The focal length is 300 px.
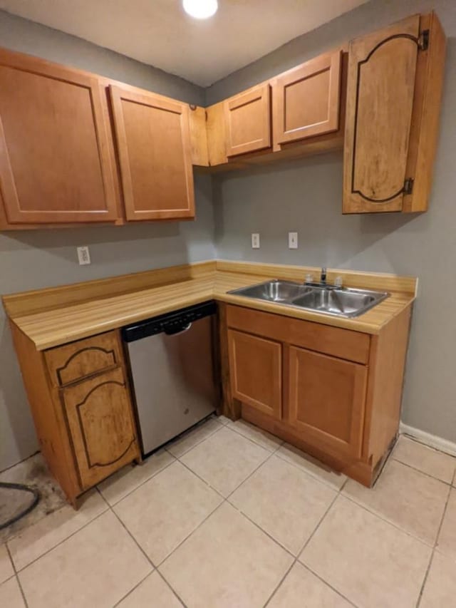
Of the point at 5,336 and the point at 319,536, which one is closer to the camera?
the point at 319,536

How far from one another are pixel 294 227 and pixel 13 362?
1930 mm

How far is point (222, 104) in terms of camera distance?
1.95 metres

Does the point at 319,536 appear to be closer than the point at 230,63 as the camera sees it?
Yes

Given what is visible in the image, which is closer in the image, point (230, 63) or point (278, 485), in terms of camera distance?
point (278, 485)

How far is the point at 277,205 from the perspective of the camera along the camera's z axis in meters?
2.18

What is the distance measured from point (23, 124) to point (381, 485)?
2.43 m

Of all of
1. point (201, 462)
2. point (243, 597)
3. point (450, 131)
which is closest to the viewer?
point (243, 597)

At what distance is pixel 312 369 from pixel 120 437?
1075 mm

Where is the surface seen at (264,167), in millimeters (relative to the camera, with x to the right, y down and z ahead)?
(266, -991, 2186)

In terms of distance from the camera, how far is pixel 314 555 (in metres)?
1.25

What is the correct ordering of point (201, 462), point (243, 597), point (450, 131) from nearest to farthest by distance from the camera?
point (243, 597) < point (450, 131) < point (201, 462)

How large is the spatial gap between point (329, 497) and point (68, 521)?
4.19 ft

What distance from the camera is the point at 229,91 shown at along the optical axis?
2.23m

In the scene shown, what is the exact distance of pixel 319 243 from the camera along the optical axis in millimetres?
2014

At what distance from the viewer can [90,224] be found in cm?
160

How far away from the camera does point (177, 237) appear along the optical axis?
2.37 metres

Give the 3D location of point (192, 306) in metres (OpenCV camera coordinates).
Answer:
(-0.22, 0.01, 1.82)

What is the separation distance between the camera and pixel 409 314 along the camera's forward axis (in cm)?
167

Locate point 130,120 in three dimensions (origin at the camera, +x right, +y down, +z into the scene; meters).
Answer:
(-0.53, -1.01, 1.66)

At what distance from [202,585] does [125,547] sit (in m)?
0.38

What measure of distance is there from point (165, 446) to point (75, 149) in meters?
1.74

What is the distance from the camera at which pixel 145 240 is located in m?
2.18
